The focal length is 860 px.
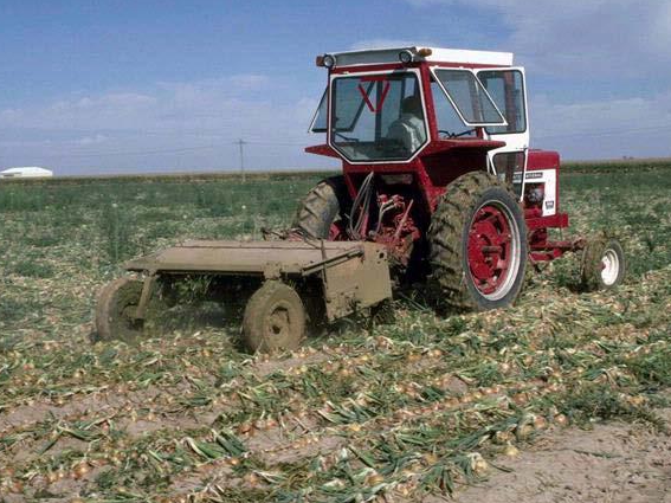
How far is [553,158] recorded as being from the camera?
10.2m

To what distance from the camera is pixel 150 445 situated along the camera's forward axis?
4.83 meters

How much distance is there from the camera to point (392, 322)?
7797 millimetres

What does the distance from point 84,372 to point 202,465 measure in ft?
6.79

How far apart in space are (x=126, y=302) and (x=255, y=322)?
59.8 inches

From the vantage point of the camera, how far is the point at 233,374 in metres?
6.08

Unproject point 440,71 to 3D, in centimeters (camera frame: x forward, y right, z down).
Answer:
(813, 99, -170)

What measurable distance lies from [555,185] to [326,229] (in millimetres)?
3351

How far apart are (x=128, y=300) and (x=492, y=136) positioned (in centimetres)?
398

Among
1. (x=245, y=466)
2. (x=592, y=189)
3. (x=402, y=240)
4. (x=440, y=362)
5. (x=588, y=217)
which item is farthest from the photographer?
(x=592, y=189)

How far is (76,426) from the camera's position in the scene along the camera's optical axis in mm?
5218

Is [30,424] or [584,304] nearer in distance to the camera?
[30,424]

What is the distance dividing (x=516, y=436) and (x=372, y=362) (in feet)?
5.48

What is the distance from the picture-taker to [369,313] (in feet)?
24.8

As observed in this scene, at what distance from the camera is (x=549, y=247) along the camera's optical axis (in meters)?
9.63

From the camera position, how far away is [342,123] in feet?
28.0

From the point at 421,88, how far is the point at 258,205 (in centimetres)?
1704

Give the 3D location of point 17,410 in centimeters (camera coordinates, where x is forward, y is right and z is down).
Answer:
(565, -207, 103)

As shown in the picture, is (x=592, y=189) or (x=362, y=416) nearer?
(x=362, y=416)

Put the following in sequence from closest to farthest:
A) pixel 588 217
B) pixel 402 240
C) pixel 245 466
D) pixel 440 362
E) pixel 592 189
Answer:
pixel 245 466 → pixel 440 362 → pixel 402 240 → pixel 588 217 → pixel 592 189

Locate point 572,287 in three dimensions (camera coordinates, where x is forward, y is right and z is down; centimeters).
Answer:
(989, 272, 41)

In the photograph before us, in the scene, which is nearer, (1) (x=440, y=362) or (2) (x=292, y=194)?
(1) (x=440, y=362)

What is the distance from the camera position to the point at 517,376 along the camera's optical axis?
5986 millimetres
